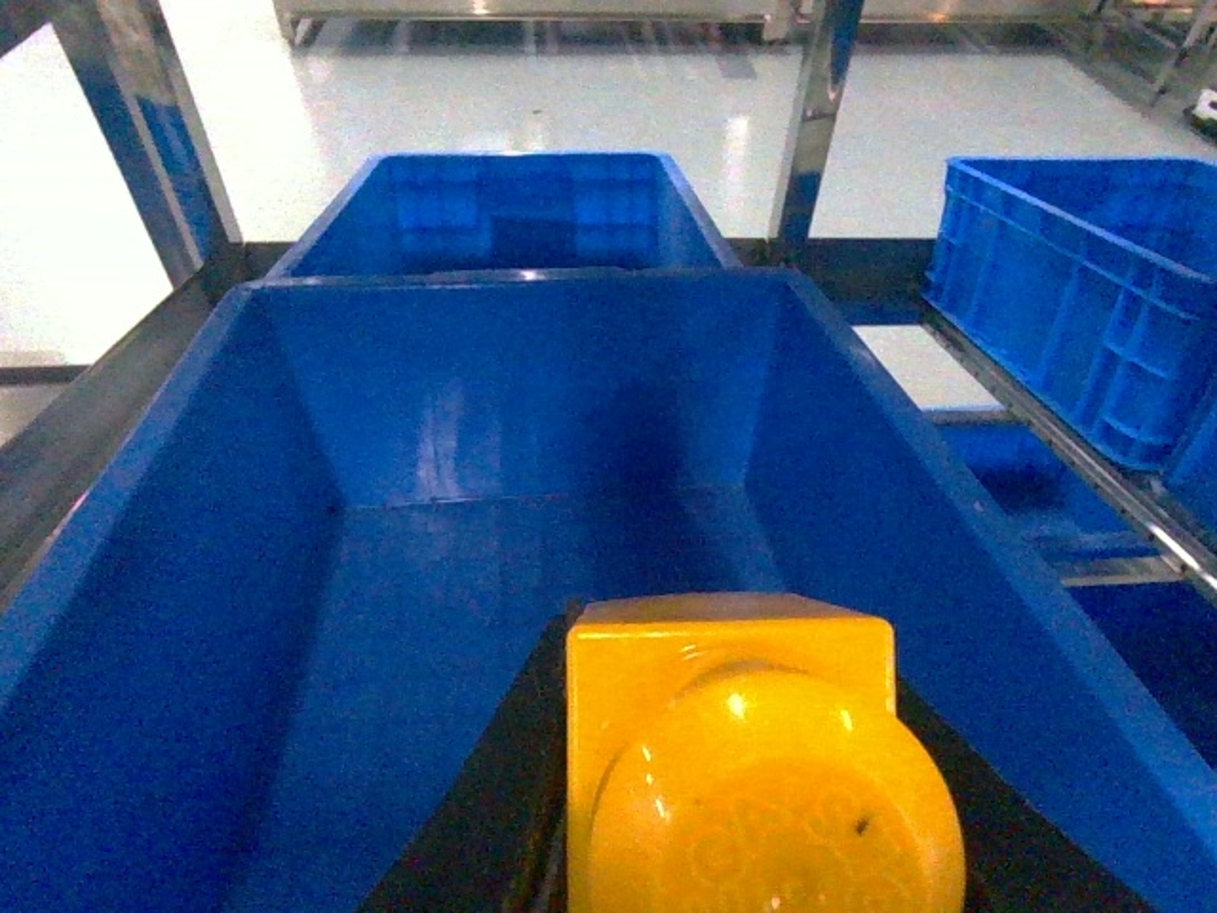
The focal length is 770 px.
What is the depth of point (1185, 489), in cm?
59.3
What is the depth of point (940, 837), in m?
0.06
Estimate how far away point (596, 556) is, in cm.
52.5
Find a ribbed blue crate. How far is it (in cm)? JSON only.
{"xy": [1075, 265], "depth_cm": 67.5}
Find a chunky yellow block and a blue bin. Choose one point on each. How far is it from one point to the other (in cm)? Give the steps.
Chunky yellow block: pixel (746, 769), depth ~ 6.2 cm
Blue bin: pixel (331, 427), depth ~ 52.3 cm
Gap in the image plane ~ 21.4 cm
Depth gap = 52.3 - 6.2 = 46.1 cm
Distance = sqrt(gap in the image plane**2 + depth gap**2) = sqrt(21.4**2 + 46.1**2) = 50.8 cm
